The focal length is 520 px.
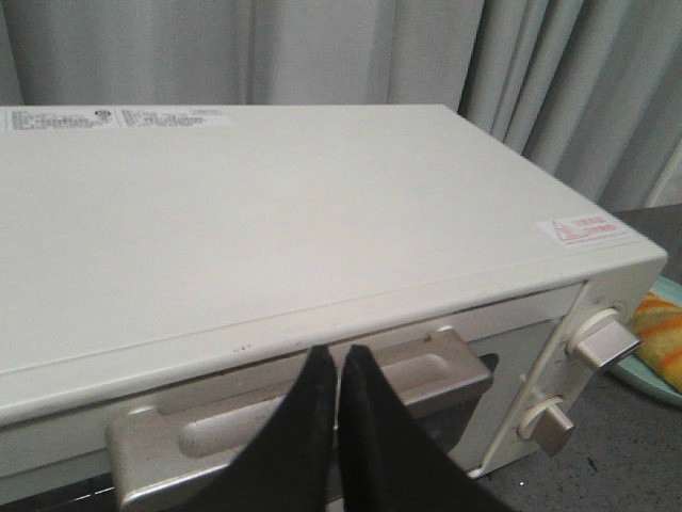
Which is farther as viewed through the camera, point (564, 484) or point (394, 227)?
point (564, 484)

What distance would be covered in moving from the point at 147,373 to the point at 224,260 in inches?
2.31

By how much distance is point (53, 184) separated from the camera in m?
0.229

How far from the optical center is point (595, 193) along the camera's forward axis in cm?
74.6

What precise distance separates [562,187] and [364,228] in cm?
14.3

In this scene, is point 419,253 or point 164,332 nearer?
point 164,332

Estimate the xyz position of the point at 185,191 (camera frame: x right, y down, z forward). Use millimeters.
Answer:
(-72, -20, 243)

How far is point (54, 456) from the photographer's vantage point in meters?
0.160

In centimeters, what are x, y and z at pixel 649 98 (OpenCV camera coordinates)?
(39.1, -17.3, 67.3)

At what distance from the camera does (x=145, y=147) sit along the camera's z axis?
0.270 metres

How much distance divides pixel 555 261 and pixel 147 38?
12.46 inches

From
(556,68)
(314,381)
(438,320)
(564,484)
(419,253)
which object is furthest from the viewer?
(556,68)

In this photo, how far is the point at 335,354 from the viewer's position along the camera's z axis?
0.105 metres

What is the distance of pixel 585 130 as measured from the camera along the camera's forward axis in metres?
0.707

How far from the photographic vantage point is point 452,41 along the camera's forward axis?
52.7 centimetres

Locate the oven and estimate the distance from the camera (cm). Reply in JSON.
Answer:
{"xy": [266, 234], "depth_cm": 22.6}

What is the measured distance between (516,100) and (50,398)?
1.937 ft

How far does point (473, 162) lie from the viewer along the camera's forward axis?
32.5 centimetres
